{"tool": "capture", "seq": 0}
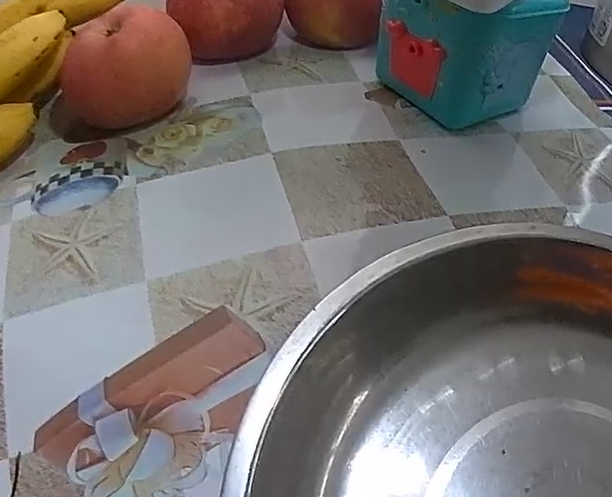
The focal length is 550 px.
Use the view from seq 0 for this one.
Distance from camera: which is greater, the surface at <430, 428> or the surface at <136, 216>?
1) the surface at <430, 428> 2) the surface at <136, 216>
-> 2
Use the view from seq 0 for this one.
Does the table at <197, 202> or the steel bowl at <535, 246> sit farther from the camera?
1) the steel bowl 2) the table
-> 2
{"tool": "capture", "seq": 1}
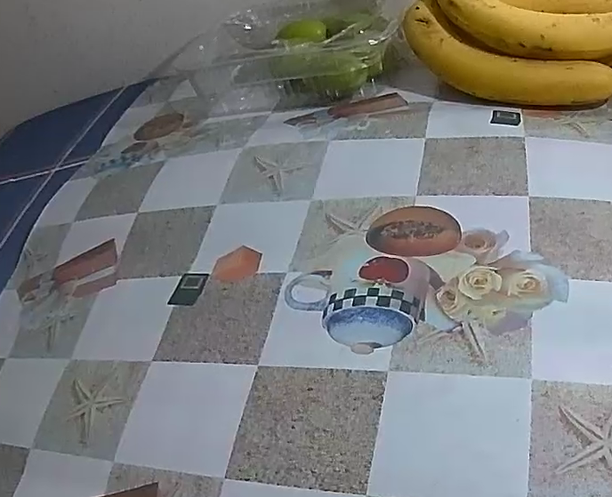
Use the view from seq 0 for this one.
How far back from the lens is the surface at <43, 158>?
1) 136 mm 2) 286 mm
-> 2
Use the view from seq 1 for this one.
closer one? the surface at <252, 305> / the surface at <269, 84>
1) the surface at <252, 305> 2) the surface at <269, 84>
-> 1
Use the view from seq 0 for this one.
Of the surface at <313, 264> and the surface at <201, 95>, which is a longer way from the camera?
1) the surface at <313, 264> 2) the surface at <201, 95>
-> 2
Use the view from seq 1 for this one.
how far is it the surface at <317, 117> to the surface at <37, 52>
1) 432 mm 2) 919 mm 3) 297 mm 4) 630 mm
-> 1
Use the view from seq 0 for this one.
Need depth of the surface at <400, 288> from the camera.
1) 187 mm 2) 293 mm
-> 1
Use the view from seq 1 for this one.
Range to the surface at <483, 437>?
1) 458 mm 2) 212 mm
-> 2
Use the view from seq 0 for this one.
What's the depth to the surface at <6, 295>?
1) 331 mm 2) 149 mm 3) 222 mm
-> 3
